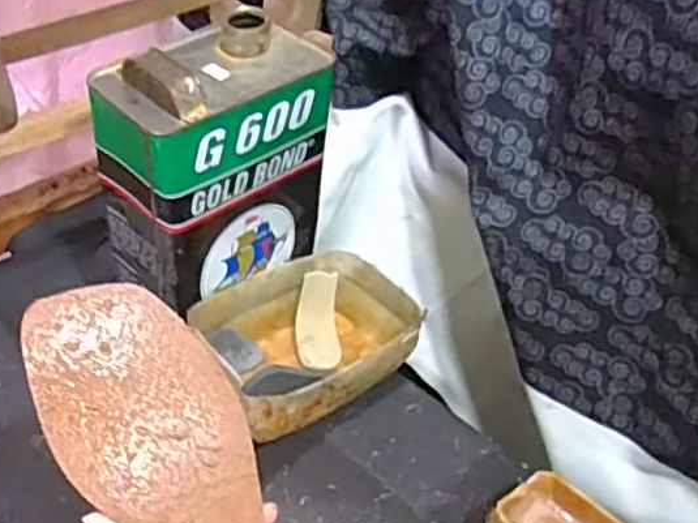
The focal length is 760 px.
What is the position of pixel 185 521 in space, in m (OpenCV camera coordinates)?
(-0.071, 0.114, 0.317)

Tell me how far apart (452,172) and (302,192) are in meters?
0.24

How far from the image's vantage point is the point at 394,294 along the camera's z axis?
0.68 metres

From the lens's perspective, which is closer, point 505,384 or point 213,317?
point 213,317

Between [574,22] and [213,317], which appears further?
[574,22]

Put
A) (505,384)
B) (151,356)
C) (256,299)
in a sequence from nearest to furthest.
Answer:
(151,356) → (256,299) → (505,384)

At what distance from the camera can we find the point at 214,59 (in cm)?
60.2

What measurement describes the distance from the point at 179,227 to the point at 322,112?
0.472 ft

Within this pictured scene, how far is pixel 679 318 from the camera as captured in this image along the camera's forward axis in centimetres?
67.9

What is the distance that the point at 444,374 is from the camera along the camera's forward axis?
928 mm

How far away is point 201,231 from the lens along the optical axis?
0.58 metres

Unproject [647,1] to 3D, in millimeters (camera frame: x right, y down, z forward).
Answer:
(199, -178, 621)

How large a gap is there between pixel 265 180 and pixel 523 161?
0.860 ft

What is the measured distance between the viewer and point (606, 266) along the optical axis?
2.310ft

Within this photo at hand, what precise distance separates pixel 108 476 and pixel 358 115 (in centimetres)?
59.1

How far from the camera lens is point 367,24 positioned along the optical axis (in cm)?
82.7

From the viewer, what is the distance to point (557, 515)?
0.58m

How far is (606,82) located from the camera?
2.179ft

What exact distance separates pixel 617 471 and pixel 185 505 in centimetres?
52.8

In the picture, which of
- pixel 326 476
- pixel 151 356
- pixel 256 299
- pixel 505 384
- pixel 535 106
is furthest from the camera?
pixel 505 384

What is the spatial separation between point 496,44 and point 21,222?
498mm

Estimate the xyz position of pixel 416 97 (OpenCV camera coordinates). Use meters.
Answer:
(0.063, -0.172, 0.880)

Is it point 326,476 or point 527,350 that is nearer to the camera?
point 326,476
